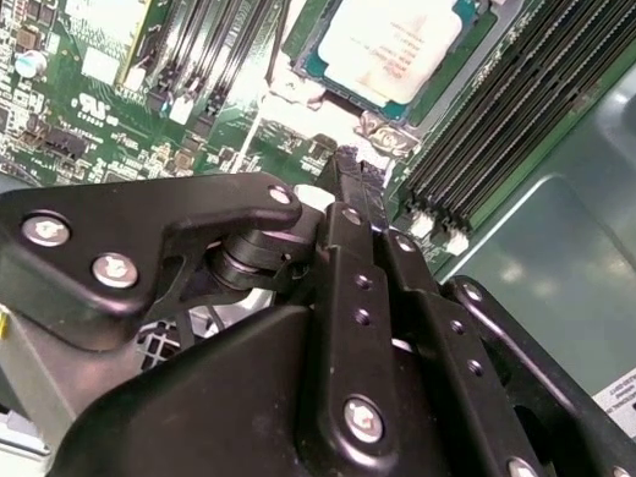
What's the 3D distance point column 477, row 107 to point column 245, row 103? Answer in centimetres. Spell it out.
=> Ten centimetres.
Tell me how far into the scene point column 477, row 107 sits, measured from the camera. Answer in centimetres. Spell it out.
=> Twenty centimetres.
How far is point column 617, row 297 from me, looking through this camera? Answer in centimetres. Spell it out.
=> Sixteen centimetres.
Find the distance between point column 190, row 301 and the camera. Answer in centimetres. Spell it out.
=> Ten centimetres.
